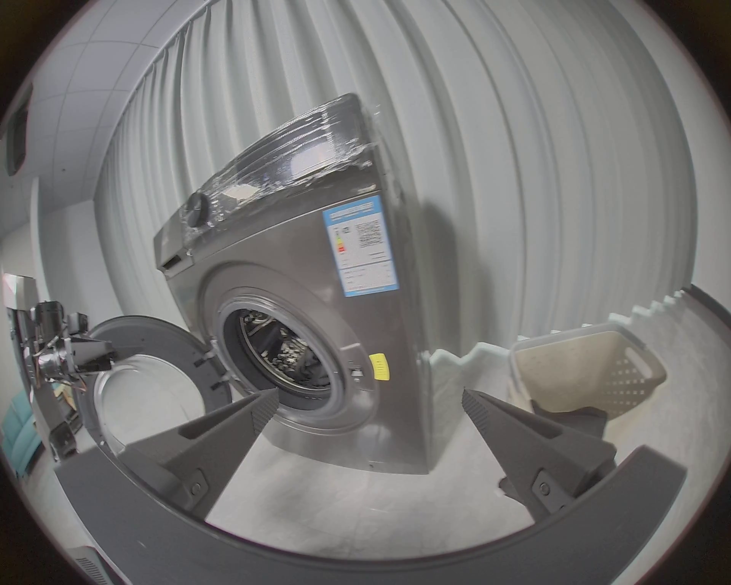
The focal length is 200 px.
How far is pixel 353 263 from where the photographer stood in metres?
0.234

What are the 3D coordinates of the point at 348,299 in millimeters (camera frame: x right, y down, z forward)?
(-23, 9, 257)

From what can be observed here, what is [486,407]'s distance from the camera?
0.074 m

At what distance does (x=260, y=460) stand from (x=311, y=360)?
53.2 centimetres

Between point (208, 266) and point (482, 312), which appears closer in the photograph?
point (208, 266)

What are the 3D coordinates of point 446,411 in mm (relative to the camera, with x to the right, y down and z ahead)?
(299, 442, 637)

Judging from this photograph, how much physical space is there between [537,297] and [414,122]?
2.813 ft

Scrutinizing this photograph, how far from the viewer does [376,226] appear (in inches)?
8.29

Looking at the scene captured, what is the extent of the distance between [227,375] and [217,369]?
0.035m

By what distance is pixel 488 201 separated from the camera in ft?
2.083

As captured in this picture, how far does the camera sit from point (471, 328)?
2.646 feet

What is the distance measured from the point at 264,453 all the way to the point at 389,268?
879mm

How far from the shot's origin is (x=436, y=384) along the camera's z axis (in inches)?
30.61

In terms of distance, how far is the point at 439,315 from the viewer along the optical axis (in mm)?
851

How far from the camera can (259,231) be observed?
247mm

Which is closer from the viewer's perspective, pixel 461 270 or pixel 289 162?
pixel 289 162

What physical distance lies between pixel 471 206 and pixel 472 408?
77.8cm

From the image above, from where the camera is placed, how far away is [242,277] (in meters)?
0.303

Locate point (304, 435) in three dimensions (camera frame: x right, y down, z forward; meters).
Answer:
(-0.177, 0.408, 0.472)

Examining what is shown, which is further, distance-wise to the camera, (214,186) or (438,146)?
(438,146)

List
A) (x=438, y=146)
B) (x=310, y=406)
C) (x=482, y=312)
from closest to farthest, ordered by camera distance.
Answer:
1. (x=310, y=406)
2. (x=438, y=146)
3. (x=482, y=312)

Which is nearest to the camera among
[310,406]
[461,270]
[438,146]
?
[310,406]

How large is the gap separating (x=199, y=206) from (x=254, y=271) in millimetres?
148
